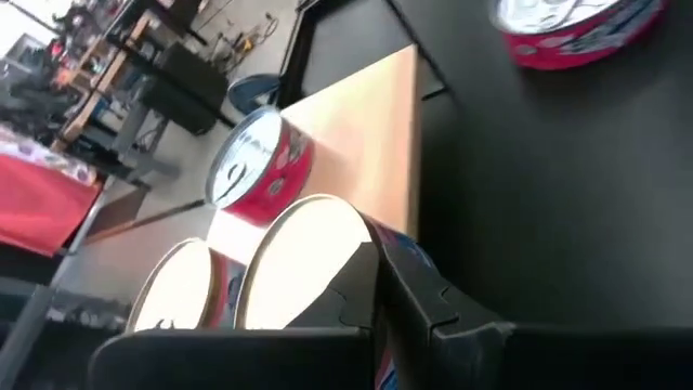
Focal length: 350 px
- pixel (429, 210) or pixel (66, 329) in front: pixel (429, 210)
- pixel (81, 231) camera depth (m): 3.65
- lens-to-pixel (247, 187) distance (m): 0.23
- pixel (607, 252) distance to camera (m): 0.16
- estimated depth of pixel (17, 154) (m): 3.26
